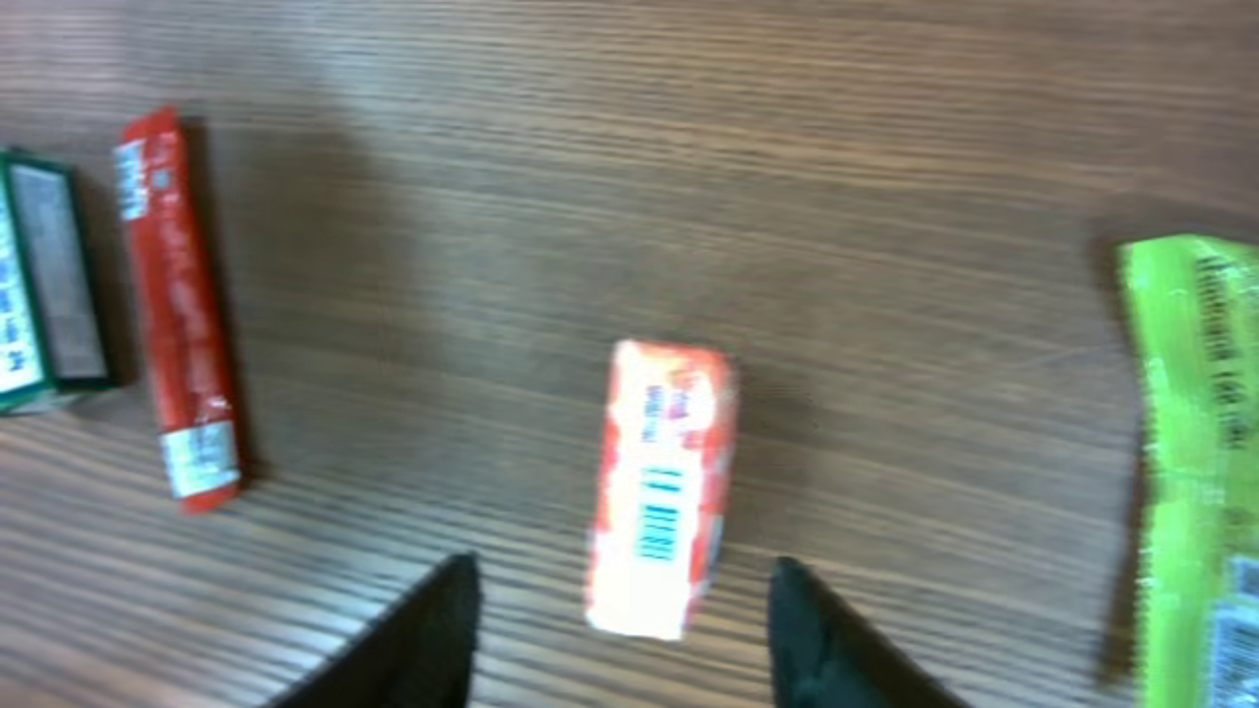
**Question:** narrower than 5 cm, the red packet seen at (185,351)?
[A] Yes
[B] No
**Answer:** A

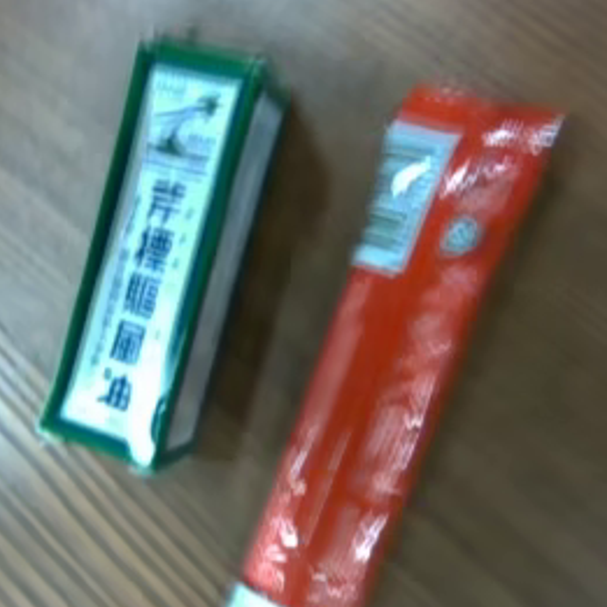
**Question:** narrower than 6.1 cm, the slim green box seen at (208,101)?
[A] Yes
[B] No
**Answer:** A

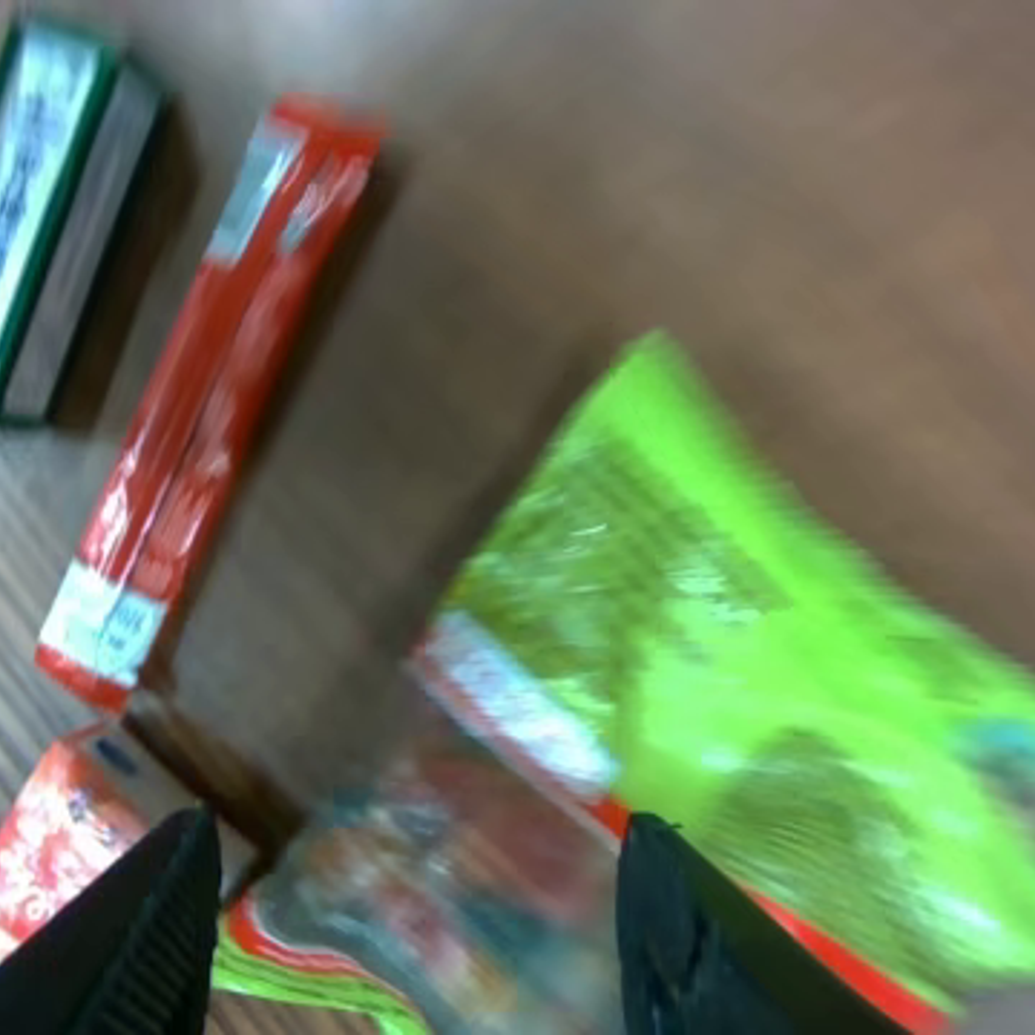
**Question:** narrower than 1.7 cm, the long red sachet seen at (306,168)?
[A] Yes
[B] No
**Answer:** B

